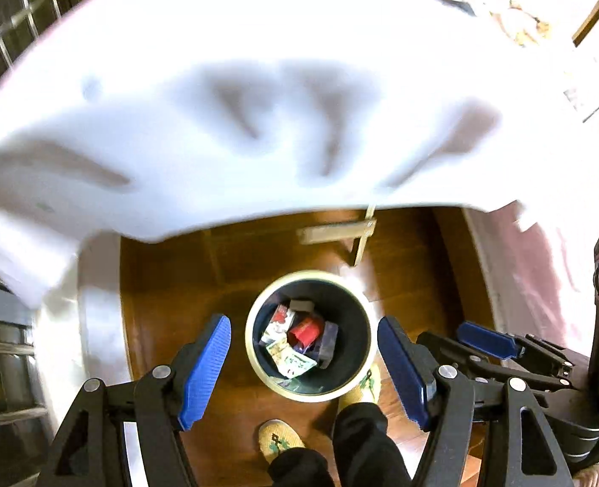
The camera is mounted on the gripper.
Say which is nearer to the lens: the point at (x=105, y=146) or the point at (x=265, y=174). Going with the point at (x=105, y=146).
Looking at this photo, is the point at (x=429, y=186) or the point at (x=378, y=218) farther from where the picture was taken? It's the point at (x=378, y=218).
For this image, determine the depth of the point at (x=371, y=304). About 0.742 metres.
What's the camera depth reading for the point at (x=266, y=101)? The depth is 0.097 metres.
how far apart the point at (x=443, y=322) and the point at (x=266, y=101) Estimated: 0.888 metres.
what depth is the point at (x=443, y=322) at Roughly 0.756 metres.
